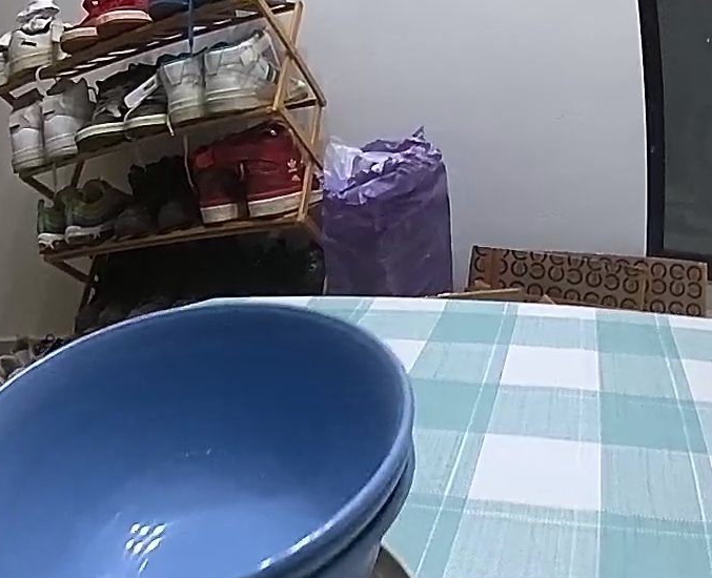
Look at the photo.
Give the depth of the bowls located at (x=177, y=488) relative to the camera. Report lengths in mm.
266

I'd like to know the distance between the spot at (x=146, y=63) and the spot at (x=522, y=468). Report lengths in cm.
132.1

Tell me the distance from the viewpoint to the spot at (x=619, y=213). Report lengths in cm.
124.6

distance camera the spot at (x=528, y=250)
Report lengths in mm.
1326

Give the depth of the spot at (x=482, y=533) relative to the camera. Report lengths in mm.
315

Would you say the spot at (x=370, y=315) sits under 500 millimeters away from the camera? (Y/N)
N

